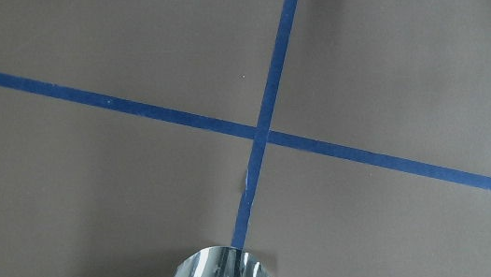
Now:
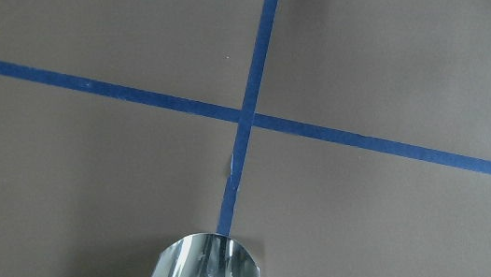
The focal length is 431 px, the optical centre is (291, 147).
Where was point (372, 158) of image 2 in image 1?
[383, 175]
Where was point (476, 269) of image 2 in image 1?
out of view
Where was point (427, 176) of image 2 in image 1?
[435, 193]
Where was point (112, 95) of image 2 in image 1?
[132, 112]
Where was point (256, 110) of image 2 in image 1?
[271, 128]
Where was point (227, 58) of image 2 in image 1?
[243, 77]
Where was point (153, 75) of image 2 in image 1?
[172, 93]
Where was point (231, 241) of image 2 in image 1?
[246, 254]
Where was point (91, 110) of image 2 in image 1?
[111, 126]
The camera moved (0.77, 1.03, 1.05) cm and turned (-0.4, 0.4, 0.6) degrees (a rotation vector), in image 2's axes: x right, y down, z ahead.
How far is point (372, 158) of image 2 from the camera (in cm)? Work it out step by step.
Match in image 1: (383, 175)
Lens distortion: small
Corrected for the turn = (383, 175) rotated by (0.4, -0.4, -0.6) degrees = (380, 171)
Parallax in y = 171 - 158 = 13 px
Pixels from centre = 171 - 147 = 24 px
Depth = (focal length × move down - pixels from centre × move ahead) / parallax = (431 × 1.03 - 24 × 1.05) / 13 = (443.93 - 25.2) / 13 = 418.73 / 13 = 32.2 cm
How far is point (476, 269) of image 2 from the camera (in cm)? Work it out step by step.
Match in image 1: out of view, so can't triangulate
Estimated depth ≈ 33.5 cm
